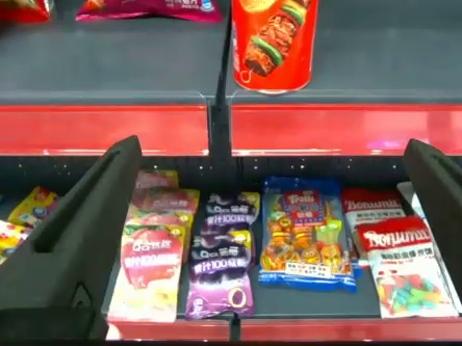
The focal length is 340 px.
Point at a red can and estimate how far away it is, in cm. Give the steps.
Location: (275, 29)
Endpoints: (234, 32), (314, 32)
Apparent size = 314 - 234 = 80 px
True size: about 5.8 cm
Depth = focal length * true size / apparent size = 340 * 5.8 / 80 = 24.6 cm
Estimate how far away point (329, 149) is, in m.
0.266
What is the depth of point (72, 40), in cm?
35.2
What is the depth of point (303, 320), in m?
0.541
